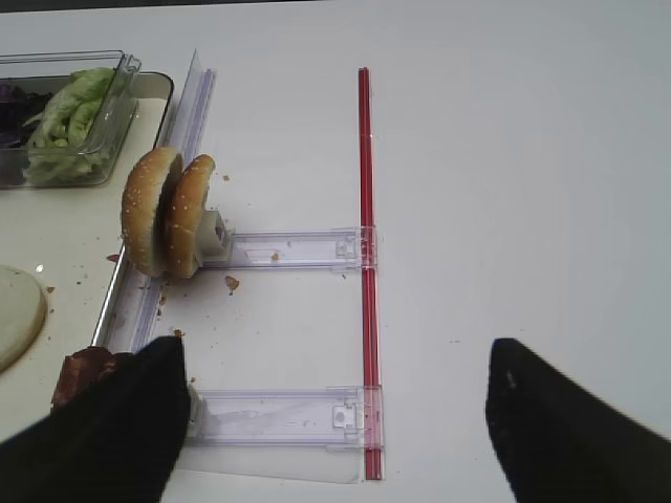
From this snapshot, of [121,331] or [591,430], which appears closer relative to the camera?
[591,430]

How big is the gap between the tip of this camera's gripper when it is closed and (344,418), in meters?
0.227

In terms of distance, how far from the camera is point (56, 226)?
433mm

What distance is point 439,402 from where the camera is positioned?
33.4cm

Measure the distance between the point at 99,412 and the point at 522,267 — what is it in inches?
14.00

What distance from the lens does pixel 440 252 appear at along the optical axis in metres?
0.403

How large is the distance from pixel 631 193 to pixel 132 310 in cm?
41.0

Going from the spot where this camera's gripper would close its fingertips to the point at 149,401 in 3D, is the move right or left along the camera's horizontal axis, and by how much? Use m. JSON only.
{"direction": "left", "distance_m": 0.036}

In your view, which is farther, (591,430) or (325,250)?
(325,250)

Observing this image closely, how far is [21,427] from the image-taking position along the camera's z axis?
1.100ft

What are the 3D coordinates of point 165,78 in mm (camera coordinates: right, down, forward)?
(-172, -157, 511)

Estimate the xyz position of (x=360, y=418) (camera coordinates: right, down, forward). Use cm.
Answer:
(1.4, 11.7, 32.9)

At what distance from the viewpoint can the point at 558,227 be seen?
0.412 m

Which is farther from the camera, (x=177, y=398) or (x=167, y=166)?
(x=167, y=166)

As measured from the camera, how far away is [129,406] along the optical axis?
0.296 feet

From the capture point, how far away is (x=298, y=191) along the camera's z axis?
1.467ft

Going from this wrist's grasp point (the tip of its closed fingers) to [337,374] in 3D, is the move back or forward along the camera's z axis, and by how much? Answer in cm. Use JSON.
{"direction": "forward", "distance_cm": 22.8}

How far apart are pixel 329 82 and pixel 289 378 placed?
319mm

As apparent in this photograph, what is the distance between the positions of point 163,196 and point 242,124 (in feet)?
0.628

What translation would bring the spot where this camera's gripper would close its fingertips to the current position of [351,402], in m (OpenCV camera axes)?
(0.009, 0.076, 0.216)

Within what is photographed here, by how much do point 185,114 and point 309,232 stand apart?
19.8 centimetres

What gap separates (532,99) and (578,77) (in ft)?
0.198

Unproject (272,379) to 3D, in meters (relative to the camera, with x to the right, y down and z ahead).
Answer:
(-0.045, 0.098, 0.347)

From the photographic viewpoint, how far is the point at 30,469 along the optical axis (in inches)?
2.69

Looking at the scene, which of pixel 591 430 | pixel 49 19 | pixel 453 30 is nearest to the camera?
pixel 591 430

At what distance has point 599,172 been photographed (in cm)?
44.4

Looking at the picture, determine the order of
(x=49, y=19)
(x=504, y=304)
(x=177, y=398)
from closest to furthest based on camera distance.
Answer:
(x=177, y=398) → (x=504, y=304) → (x=49, y=19)
